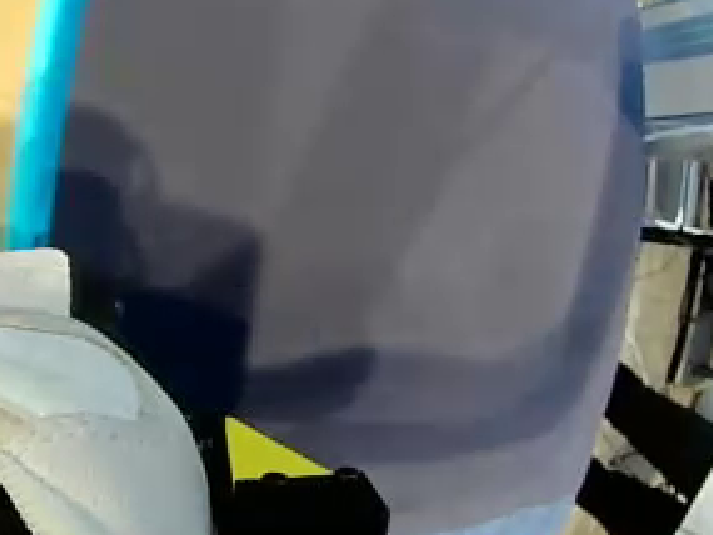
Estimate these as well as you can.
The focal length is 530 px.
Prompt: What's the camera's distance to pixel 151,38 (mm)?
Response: 312mm

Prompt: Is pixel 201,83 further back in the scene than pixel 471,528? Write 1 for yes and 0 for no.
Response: 0

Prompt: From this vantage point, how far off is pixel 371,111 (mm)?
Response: 399mm

